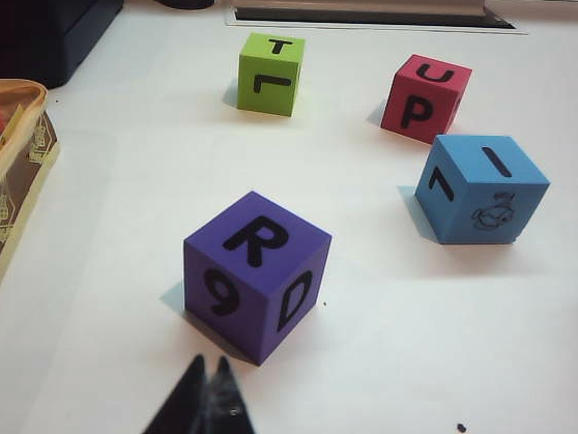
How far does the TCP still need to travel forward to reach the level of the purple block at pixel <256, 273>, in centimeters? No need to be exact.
9 centimeters
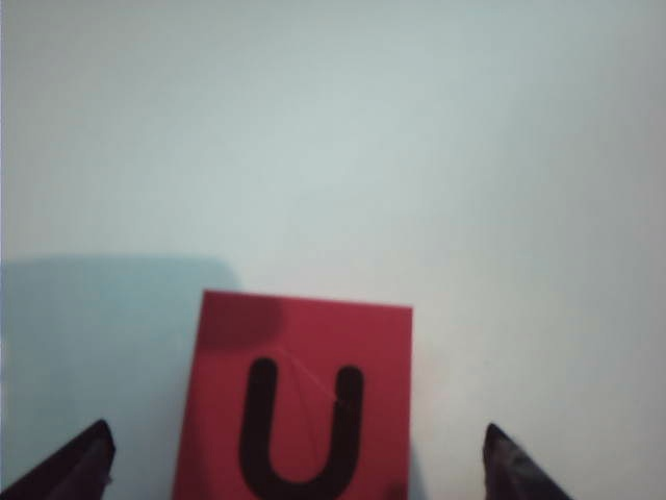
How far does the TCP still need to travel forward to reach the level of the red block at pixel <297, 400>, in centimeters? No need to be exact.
1 centimeter
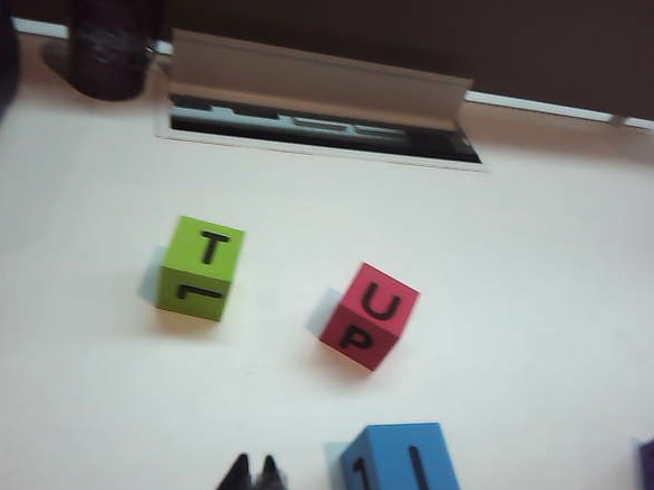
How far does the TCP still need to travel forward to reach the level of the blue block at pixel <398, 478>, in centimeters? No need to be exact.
13 centimeters
